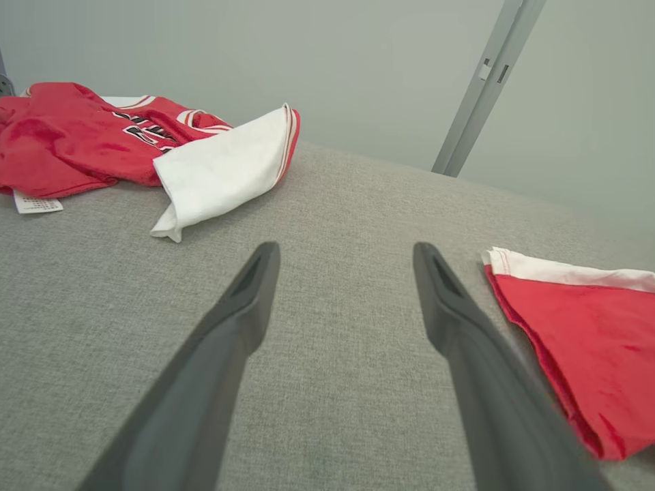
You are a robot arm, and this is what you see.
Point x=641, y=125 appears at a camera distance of 0.647 metres.
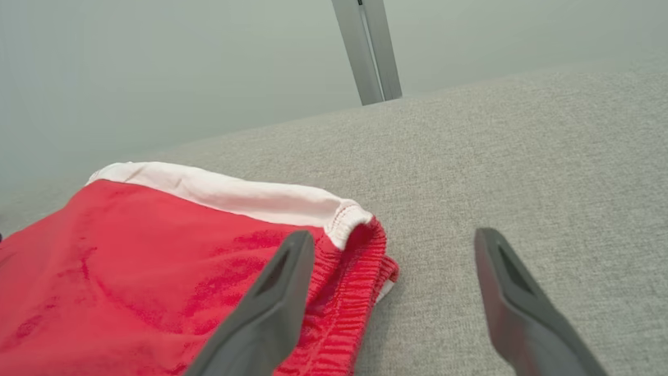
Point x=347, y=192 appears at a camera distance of 0.251 metres.
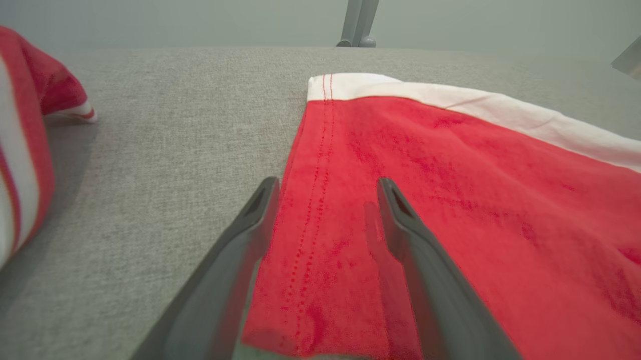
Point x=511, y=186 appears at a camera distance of 0.128 metres.
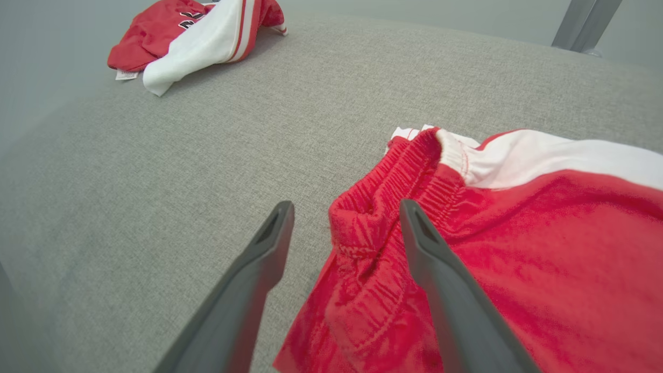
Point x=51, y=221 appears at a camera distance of 0.222 metres.
